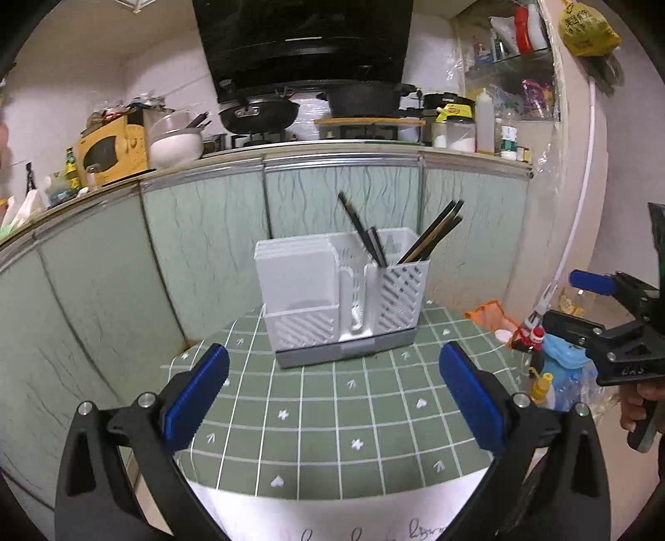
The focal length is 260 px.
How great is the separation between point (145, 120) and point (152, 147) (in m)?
0.32

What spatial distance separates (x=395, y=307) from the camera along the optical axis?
377mm

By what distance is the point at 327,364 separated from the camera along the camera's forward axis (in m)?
0.39

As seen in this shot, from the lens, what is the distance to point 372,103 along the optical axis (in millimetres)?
758

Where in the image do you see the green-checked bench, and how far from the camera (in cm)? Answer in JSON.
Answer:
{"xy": [333, 408], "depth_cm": 32.1}

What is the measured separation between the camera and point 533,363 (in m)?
0.56

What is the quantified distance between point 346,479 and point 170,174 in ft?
2.83

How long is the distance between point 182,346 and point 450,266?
1.10 metres

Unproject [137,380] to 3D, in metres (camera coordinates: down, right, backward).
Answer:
(0.335, -0.629, -0.594)

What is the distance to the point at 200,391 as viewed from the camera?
0.08 m

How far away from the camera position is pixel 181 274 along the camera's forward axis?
800 millimetres

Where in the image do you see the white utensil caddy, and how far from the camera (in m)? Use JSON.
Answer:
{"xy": [341, 291], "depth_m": 0.349}

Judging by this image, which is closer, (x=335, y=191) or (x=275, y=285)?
(x=275, y=285)

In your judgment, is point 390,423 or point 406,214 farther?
point 406,214

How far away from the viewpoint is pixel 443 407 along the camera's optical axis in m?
0.31

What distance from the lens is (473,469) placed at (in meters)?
0.21

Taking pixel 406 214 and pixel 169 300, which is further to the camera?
pixel 169 300

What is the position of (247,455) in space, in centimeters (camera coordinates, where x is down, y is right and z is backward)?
(22.5, -10.8, -25.1)

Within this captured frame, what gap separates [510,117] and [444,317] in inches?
30.41
